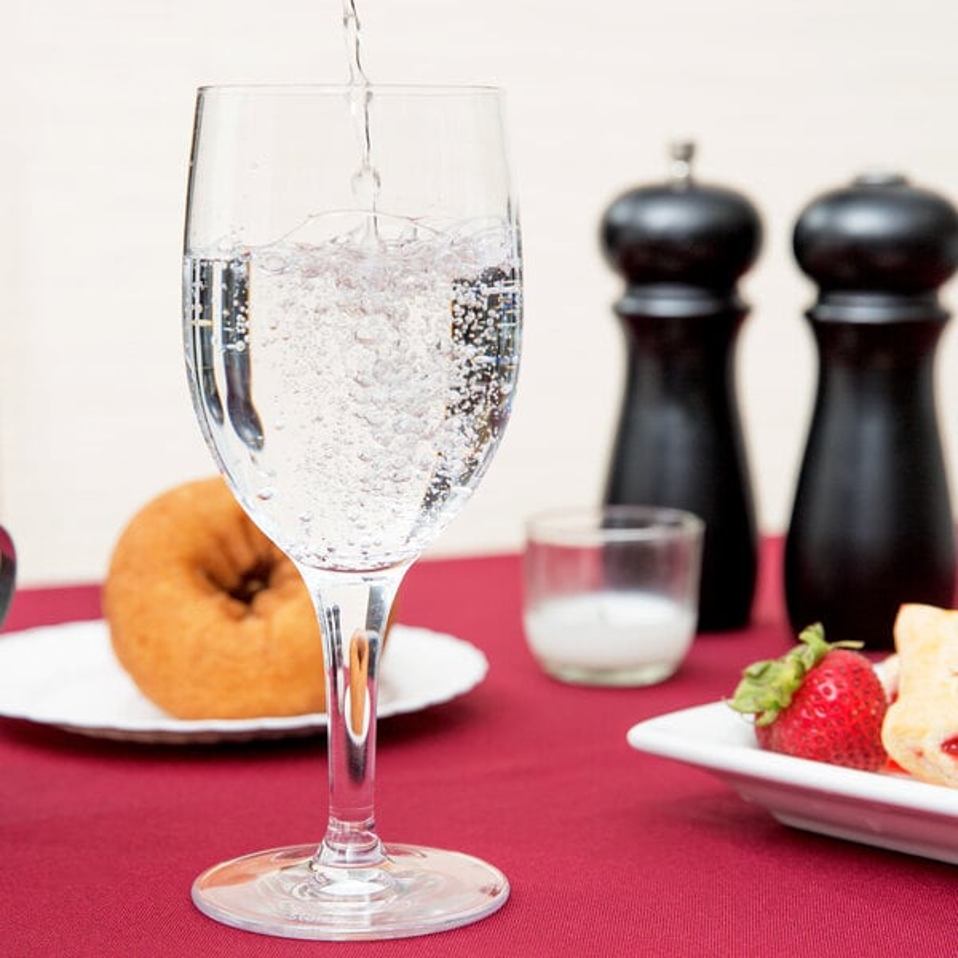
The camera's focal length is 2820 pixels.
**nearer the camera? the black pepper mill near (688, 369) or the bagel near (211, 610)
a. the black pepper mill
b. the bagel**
b

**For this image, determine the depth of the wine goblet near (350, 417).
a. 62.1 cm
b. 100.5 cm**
a

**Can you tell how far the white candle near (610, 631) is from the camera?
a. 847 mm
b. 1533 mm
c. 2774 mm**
a

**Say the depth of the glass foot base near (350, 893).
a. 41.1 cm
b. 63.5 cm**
b

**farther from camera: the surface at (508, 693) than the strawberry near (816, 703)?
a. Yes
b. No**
a

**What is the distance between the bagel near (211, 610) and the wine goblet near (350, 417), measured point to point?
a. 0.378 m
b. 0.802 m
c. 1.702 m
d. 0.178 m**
d

